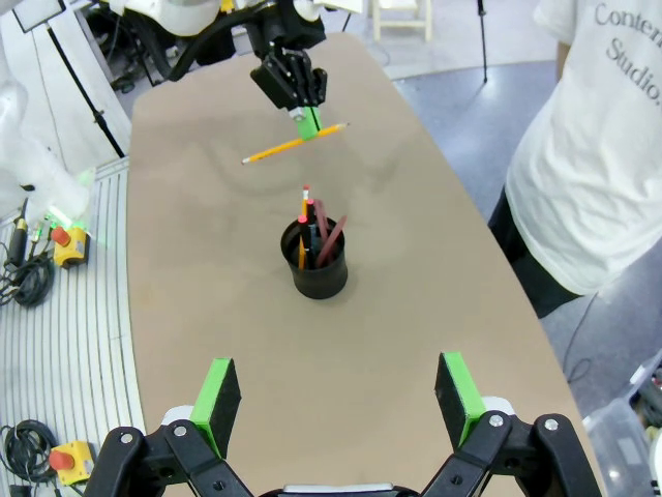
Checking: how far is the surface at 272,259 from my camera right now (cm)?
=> 58.2 centimeters.
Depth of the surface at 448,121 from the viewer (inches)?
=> 79.0 inches.
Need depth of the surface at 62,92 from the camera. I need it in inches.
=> 49.1 inches.
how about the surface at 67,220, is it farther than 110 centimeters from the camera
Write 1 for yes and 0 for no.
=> 0
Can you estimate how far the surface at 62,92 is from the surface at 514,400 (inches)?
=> 74.6 inches.
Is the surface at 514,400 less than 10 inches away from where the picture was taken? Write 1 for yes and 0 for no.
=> 0
